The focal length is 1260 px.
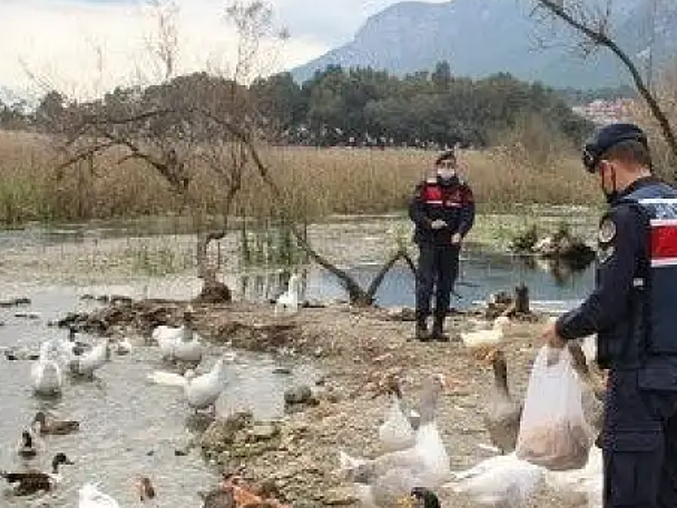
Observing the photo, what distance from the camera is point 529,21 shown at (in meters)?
16.9

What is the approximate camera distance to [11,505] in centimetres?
1056

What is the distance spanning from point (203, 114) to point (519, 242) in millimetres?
13967

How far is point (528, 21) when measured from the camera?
17.1 meters

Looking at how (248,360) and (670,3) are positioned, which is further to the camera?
(670,3)

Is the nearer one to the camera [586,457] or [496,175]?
[586,457]

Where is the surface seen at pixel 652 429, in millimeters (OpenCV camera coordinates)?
(1362, 769, 5384)

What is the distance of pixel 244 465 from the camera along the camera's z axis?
37.8 ft

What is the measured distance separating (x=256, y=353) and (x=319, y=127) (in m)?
56.8

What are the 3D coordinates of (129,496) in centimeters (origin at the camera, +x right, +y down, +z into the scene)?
(-167, 197, 1063)

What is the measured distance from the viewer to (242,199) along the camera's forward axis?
101 ft

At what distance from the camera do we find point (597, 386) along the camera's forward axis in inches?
414

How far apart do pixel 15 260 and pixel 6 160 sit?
1196 centimetres

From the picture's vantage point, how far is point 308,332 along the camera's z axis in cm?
1826

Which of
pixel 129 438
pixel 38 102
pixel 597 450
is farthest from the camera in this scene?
pixel 38 102

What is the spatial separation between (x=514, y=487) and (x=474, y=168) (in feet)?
126

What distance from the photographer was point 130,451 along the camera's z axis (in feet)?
40.6

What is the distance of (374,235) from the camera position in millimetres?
35372

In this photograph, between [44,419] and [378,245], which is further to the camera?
[378,245]

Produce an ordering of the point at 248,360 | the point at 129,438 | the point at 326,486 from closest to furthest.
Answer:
the point at 326,486 < the point at 129,438 < the point at 248,360

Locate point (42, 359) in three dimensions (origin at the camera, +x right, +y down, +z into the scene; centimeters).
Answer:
(-333, 120, 1506)

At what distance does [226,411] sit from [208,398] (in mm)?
484

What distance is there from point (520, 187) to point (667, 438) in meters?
39.9
